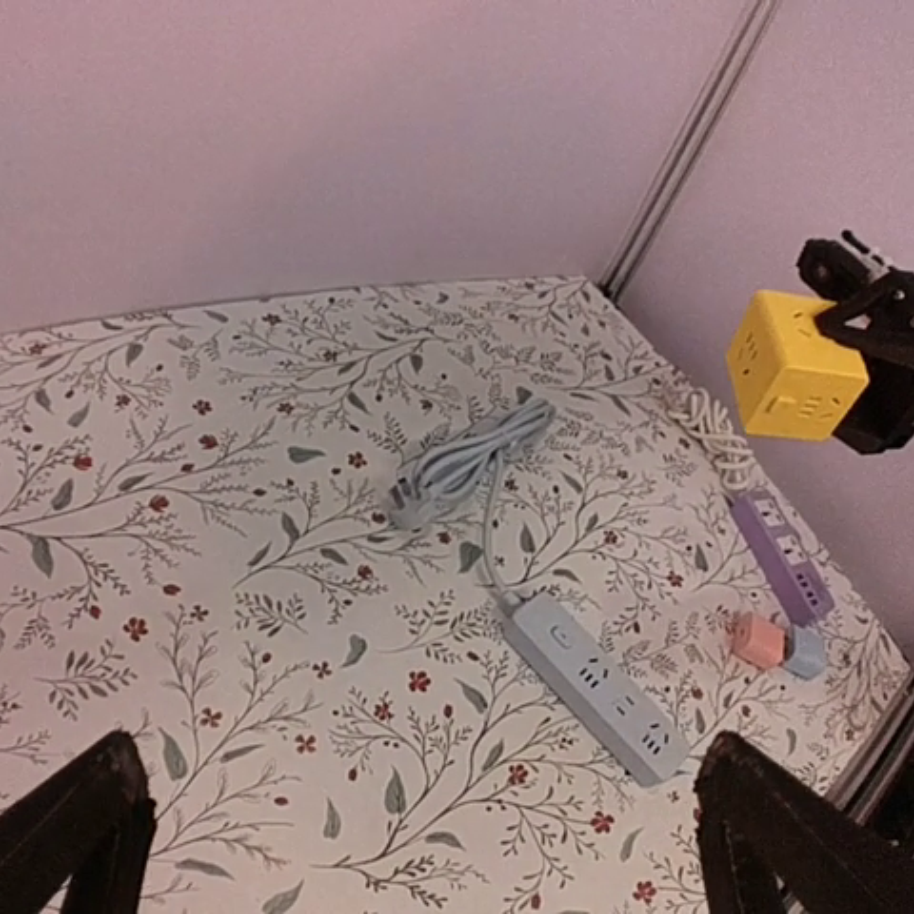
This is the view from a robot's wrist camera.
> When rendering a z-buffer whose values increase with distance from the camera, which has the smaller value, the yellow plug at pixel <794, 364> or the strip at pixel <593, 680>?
the yellow plug
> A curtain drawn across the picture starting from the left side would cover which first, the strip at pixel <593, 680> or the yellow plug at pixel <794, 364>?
the strip
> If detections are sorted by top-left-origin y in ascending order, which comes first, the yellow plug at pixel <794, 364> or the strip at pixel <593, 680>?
the yellow plug
